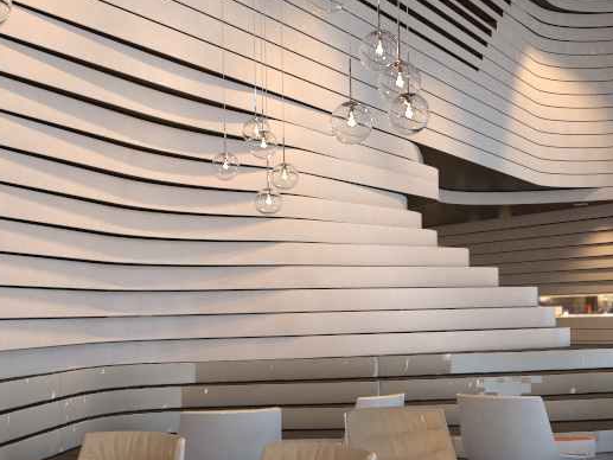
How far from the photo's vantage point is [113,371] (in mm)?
7366

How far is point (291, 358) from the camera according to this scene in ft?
26.3

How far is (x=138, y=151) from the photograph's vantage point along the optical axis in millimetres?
6812

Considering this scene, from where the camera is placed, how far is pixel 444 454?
5277 mm

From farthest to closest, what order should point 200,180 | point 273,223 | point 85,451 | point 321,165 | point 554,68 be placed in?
point 554,68 > point 321,165 > point 273,223 > point 200,180 > point 85,451

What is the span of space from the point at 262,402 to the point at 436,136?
4.23m

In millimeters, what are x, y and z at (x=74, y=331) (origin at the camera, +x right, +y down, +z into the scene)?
(-1519, 656, 6725)

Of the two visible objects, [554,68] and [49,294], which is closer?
[49,294]

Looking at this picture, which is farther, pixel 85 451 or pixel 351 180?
pixel 351 180

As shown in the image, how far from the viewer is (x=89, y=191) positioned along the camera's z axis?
6.34m

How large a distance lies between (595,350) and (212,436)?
4.54 m

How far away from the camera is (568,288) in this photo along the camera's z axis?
54.5 feet

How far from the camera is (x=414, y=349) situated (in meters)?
8.42

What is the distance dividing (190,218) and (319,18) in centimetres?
219

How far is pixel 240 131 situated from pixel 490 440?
290 cm

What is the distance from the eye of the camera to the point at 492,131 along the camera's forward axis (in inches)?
502

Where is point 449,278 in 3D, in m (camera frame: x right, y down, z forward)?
(1.21, 0.42, 9.07)

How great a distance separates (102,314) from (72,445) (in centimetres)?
92

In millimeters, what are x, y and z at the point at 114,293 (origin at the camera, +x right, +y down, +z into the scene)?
(-1334, 435, 7201)

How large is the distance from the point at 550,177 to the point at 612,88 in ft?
4.97

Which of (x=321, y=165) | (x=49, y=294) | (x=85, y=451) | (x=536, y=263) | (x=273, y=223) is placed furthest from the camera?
(x=536, y=263)

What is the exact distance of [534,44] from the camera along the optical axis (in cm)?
1455

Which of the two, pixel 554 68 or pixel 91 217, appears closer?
pixel 91 217
